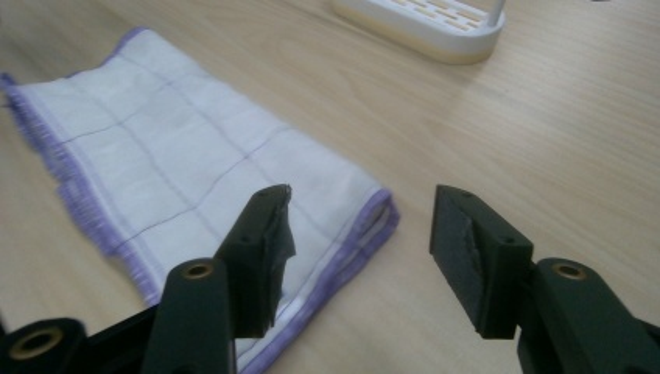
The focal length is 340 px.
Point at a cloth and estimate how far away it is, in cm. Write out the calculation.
Location: (161, 148)
Edge pixels: (122, 258), (240, 93)
Size in the image = √((240 - 122)² + (258 - 93)²) = 203 px
True size ≈ 13.0 cm
Distance = focal length × true size / size in the image = 340 × 13.0 / 203 = 21.8 cm
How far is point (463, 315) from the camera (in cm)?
16.3
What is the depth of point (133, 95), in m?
0.243
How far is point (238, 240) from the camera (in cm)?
7.2
